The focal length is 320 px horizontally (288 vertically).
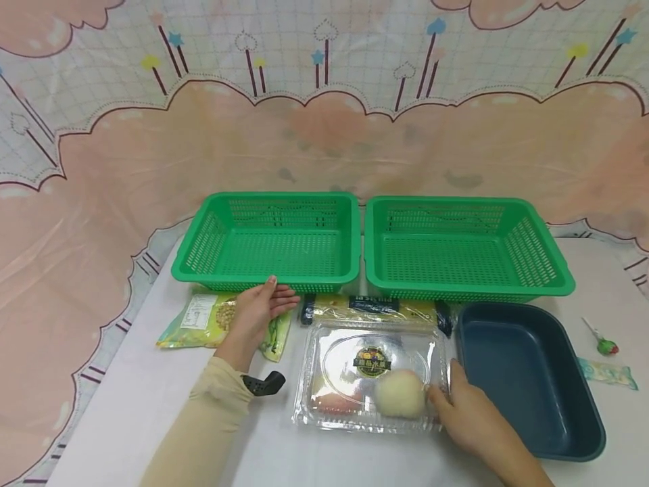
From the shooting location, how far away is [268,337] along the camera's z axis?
58.1 cm

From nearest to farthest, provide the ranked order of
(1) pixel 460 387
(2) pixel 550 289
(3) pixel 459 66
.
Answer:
1. (1) pixel 460 387
2. (3) pixel 459 66
3. (2) pixel 550 289

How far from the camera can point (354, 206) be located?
0.696 m

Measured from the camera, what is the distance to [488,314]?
0.582m

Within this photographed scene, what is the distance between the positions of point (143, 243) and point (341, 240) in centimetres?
42.7

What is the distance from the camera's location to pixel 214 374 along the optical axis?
438 millimetres

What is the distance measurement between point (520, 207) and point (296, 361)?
561 millimetres

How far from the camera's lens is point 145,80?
48.7cm

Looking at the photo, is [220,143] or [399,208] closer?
[220,143]

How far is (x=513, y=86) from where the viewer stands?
49.3cm

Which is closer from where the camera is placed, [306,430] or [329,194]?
[306,430]

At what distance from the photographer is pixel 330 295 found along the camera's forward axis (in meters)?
0.634

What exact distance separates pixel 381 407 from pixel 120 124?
63.9 cm

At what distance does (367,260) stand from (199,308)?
33.2 centimetres

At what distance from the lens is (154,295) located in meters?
0.684

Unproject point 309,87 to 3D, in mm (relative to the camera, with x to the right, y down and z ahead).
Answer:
(-24, -276, 518)

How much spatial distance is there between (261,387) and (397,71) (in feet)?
1.800

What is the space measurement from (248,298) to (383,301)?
25.3cm

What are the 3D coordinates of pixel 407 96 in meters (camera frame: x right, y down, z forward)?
(0.132, -0.260, 0.518)

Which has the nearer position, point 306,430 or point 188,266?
point 306,430

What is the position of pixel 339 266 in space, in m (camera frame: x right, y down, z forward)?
(0.033, 0.056, 0.704)

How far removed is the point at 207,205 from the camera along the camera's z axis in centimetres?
70.9

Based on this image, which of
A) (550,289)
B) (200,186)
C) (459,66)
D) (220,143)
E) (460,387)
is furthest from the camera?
(200,186)
